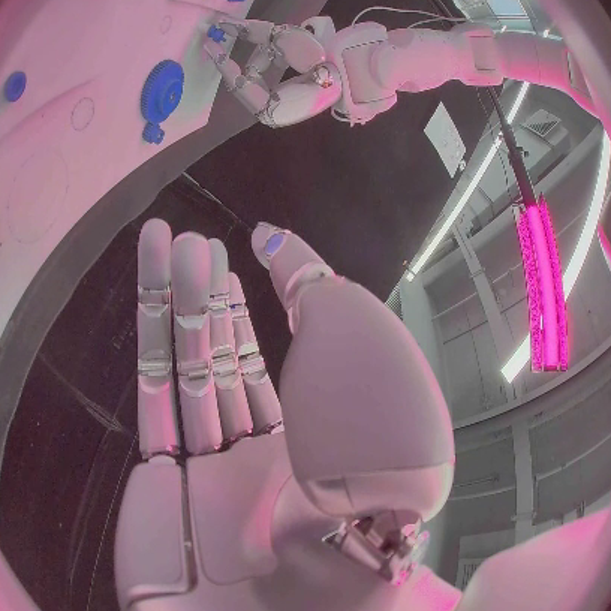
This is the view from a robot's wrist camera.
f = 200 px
distance camera to pixel column 450, row 394 (centimetres)	208.6
distance camera to pixel column 399, row 264 (centimetres)	108.1
distance camera to pixel column 140, row 160 (centimetres)	17.1
distance camera to pixel column 447, row 364 (centimetres)	232.4
distance camera to pixel column 396, row 131 (centimetres)	80.5
